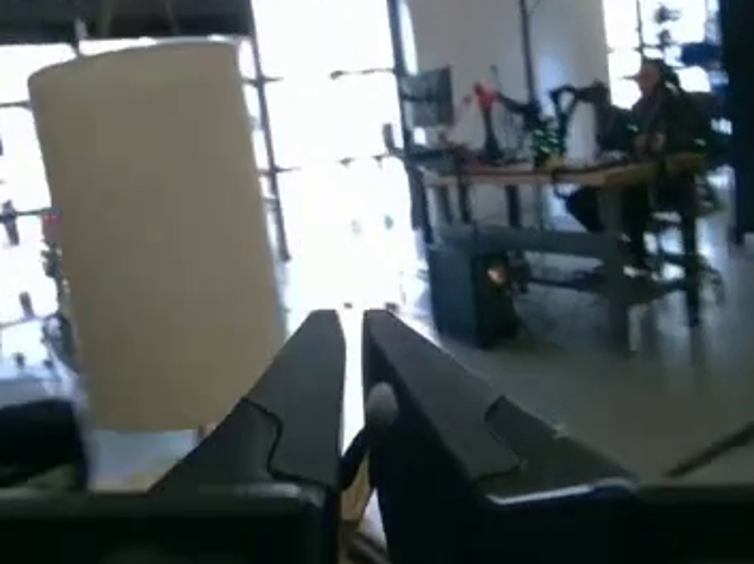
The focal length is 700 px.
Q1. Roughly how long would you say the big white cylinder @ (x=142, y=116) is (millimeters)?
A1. 241

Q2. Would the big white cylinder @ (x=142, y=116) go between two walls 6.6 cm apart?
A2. no

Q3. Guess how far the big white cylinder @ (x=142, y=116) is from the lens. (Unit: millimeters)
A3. 432

